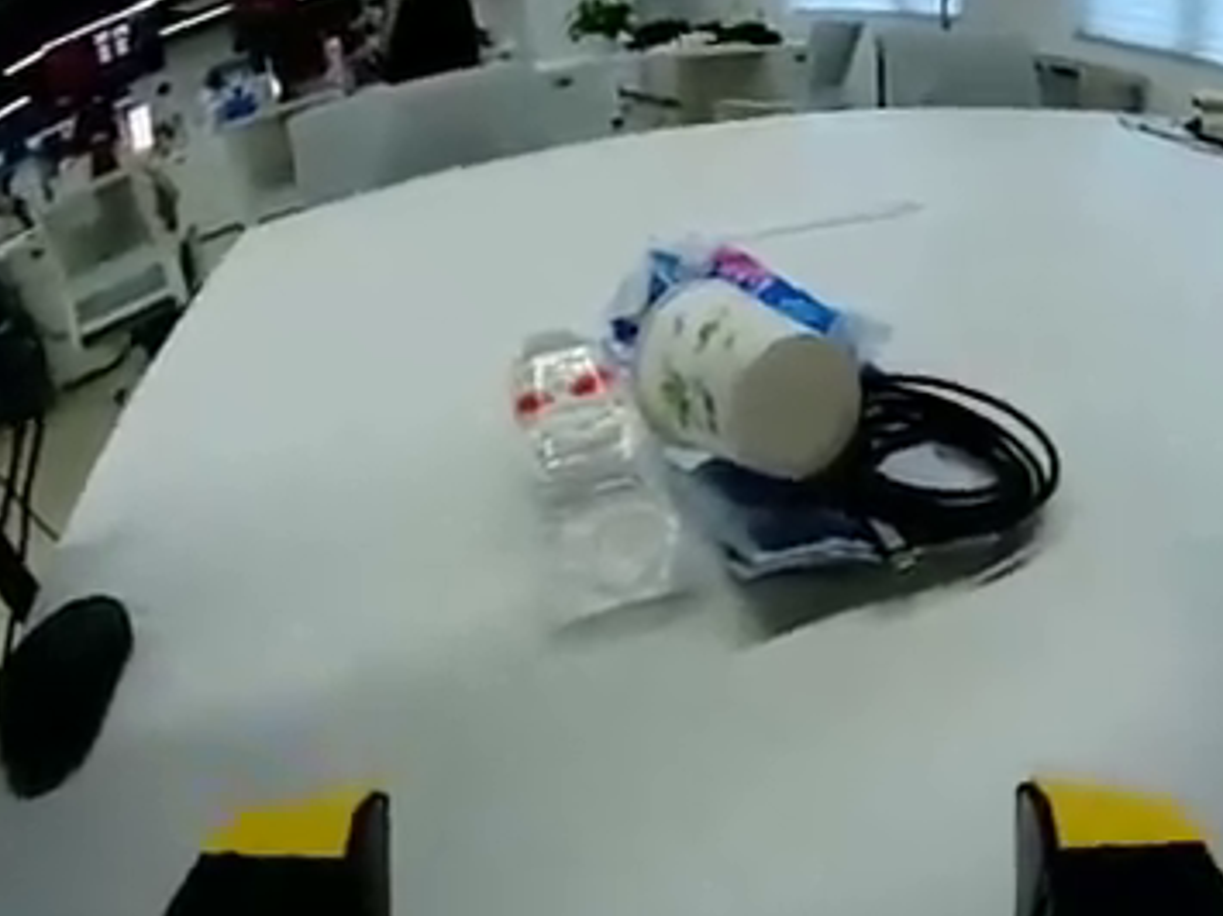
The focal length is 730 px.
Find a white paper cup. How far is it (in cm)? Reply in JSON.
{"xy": [745, 387], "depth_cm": 24.3}
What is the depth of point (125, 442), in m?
0.417
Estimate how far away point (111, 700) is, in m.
0.231
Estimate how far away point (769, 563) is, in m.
0.260
